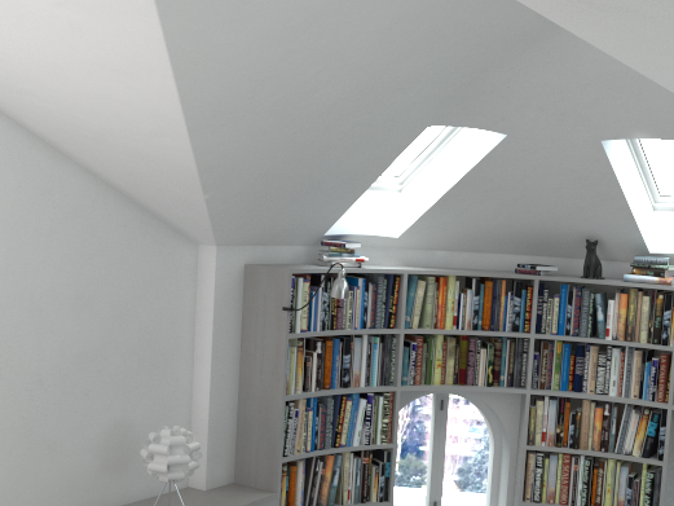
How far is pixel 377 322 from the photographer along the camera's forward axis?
7412 millimetres

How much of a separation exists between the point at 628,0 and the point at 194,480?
4.58m

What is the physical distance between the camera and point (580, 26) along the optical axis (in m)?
3.39

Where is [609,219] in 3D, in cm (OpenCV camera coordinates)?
(177, -22, 738)

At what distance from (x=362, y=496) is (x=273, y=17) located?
12.8 ft

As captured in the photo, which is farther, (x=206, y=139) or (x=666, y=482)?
(x=666, y=482)

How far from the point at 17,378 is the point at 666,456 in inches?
162

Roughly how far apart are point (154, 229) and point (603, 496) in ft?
11.4

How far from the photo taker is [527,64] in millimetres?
6095

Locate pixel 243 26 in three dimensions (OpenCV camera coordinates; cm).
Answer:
(-36, -87, 447)

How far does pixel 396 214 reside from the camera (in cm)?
762

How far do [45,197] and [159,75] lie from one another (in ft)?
4.91

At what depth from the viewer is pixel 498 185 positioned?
23.6 feet

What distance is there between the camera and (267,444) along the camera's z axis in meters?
6.95

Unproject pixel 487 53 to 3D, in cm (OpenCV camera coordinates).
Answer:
(75, -100, 578)

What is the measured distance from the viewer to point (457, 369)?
25.2ft

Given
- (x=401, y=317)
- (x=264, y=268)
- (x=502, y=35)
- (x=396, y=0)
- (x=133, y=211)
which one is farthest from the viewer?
(x=401, y=317)

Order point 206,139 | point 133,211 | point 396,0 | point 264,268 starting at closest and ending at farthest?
point 396,0 → point 206,139 → point 133,211 → point 264,268

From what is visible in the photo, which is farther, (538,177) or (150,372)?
(538,177)

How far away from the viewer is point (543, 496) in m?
7.69

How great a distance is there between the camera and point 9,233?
568 centimetres

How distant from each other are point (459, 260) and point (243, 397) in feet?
6.11

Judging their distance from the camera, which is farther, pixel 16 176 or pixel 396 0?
pixel 16 176
